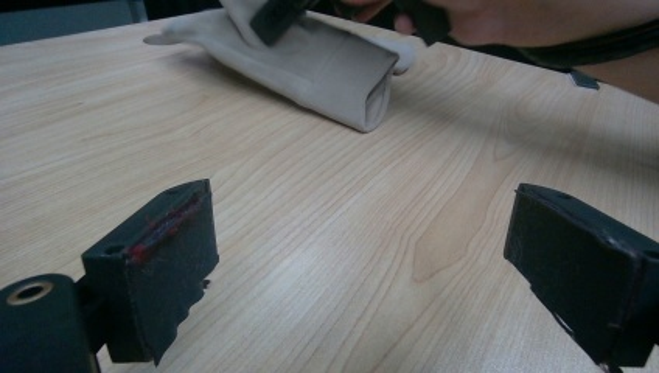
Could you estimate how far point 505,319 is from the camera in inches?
5.50

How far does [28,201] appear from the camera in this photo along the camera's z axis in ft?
0.579

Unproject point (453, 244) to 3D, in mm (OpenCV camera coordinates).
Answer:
(64, 30, 171)

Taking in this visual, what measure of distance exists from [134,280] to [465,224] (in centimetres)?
16.5

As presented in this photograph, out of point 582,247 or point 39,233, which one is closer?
point 582,247

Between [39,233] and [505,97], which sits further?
[505,97]

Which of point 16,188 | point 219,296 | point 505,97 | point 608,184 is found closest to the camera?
point 219,296

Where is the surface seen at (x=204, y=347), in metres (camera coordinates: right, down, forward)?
(-0.046, 0.060, 0.123)

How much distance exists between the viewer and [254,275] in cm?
14.9

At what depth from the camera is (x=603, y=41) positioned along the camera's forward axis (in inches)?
7.81

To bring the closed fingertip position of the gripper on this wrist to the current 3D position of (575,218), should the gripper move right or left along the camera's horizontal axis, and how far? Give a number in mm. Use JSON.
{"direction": "right", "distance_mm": 44}

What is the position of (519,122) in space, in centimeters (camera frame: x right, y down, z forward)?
(16.3, -5.4, 28.4)

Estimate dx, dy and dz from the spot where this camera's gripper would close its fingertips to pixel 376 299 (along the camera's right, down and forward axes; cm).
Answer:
(1.0, 4.2, 3.1)

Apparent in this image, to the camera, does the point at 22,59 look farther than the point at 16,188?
Yes

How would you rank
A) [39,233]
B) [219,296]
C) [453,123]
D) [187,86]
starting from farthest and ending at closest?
[187,86]
[453,123]
[39,233]
[219,296]

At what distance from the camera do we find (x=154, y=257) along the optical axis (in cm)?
6.7

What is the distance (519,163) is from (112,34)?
1.510 ft

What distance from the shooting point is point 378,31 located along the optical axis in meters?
0.473

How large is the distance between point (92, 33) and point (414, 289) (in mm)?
471

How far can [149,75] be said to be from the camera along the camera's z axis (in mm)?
315

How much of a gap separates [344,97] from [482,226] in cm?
13.9

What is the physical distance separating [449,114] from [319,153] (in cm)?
13.1

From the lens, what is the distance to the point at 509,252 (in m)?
0.096

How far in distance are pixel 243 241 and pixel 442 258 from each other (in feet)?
0.319

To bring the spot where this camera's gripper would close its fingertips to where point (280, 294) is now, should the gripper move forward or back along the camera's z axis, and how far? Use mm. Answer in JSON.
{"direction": "forward", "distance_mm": 30}

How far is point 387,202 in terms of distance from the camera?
19.3 centimetres

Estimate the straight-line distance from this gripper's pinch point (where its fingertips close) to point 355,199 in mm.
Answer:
81
